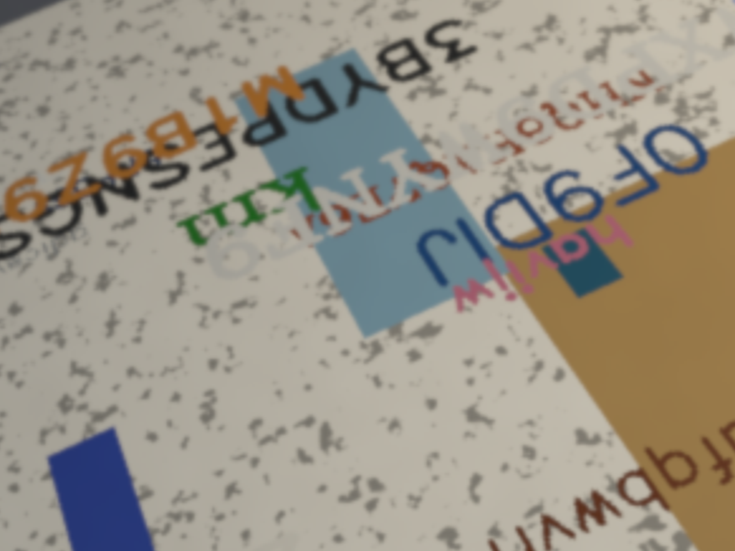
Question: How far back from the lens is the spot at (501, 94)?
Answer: 29.8 centimeters.

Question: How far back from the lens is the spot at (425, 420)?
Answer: 23.4 centimeters.

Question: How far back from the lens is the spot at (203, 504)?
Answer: 23.1 centimeters.

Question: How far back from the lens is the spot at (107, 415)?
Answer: 25.2 centimeters.

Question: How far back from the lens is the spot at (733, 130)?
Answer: 27.3 centimeters.

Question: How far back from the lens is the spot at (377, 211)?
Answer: 27.9 centimeters.

